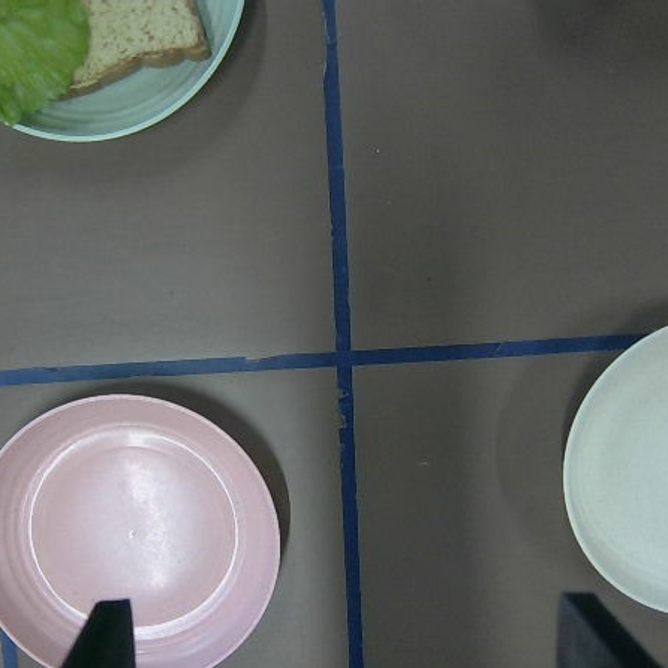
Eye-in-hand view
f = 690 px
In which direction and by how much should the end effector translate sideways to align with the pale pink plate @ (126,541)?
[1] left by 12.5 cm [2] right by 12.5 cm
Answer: [1] left by 12.5 cm
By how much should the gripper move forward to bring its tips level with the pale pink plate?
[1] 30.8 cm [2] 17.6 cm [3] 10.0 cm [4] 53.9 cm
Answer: [1] 30.8 cm
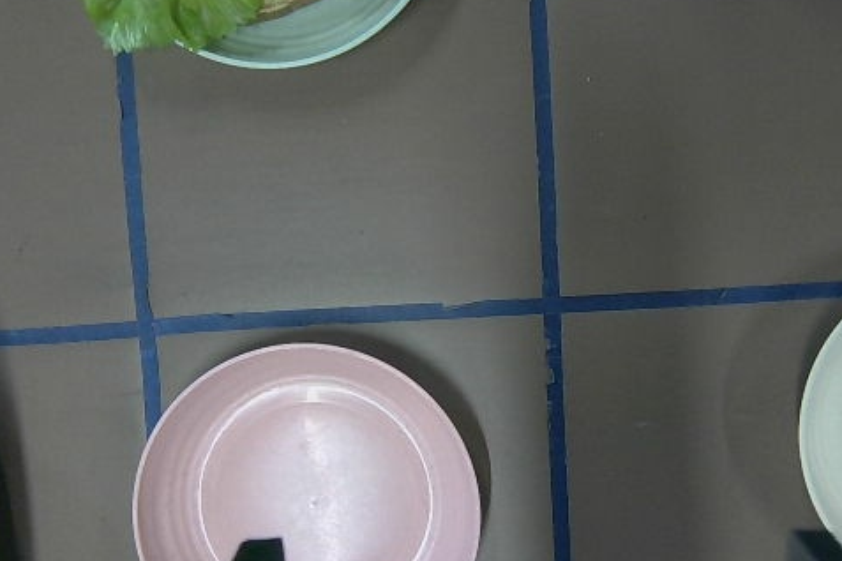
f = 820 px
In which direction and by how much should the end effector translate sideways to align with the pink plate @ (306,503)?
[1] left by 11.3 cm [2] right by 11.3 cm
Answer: [1] left by 11.3 cm
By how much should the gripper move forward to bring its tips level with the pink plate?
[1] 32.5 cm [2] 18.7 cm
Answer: [1] 32.5 cm
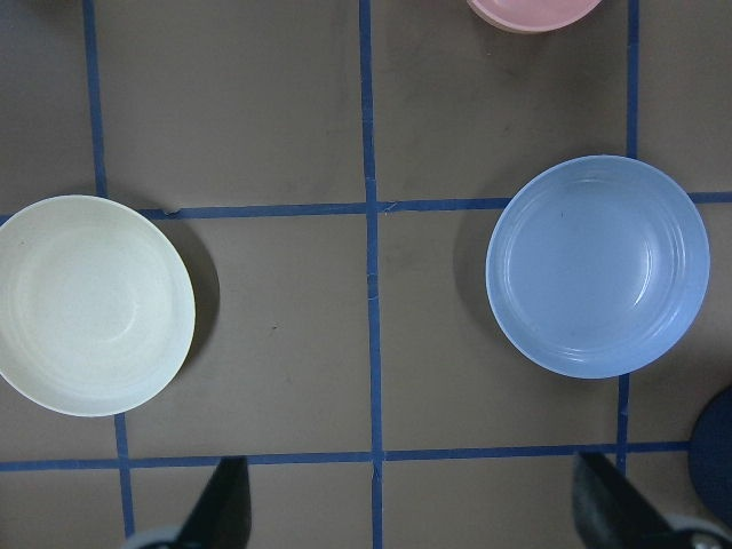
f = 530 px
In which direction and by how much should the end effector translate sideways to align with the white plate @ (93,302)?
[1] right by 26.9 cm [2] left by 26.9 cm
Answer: [2] left by 26.9 cm
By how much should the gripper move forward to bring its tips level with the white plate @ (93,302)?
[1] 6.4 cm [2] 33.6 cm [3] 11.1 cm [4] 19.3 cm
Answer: [2] 33.6 cm
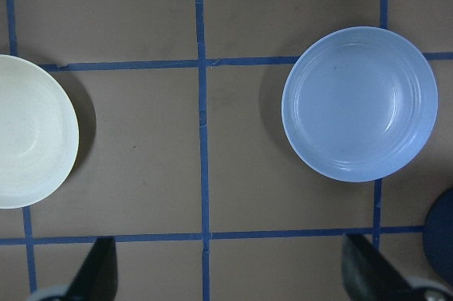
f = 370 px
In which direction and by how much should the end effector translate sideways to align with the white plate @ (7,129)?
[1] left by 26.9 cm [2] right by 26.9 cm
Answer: [1] left by 26.9 cm
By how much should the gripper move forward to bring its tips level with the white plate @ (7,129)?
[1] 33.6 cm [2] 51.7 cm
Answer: [1] 33.6 cm
